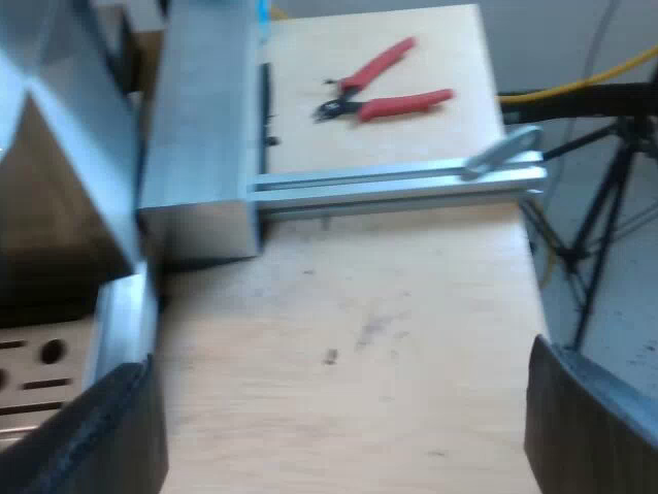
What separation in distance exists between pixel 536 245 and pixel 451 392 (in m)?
0.983

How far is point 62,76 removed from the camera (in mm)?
389

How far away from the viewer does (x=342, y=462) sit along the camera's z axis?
1.439ft

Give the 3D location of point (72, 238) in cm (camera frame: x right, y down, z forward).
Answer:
(-17.5, -0.6, 43.7)

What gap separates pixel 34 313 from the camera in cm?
46.3

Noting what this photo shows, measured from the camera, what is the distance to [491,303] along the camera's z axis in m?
0.496

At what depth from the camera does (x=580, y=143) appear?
1100 mm

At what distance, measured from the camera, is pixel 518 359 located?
1.538ft

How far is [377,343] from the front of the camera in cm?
48.6

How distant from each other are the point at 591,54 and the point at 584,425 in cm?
150.9

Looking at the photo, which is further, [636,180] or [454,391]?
[636,180]

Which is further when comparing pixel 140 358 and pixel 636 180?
pixel 636 180

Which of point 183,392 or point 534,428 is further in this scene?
point 183,392

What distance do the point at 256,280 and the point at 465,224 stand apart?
184 mm

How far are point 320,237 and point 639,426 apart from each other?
1.541 feet

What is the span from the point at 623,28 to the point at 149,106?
1187mm

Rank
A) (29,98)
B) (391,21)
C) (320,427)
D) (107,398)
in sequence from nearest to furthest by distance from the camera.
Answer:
(107,398) < (29,98) < (320,427) < (391,21)

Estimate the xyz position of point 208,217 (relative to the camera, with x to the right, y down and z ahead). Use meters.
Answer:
(-0.092, -0.023, 0.486)

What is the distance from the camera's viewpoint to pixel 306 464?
44.0 cm

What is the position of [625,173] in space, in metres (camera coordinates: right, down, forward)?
(0.475, -0.117, 1.014)

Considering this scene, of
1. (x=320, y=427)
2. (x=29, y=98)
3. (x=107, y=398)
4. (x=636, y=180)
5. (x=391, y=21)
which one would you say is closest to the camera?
(x=107, y=398)

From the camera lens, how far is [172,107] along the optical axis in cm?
52.8

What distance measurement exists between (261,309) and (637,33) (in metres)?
1.246
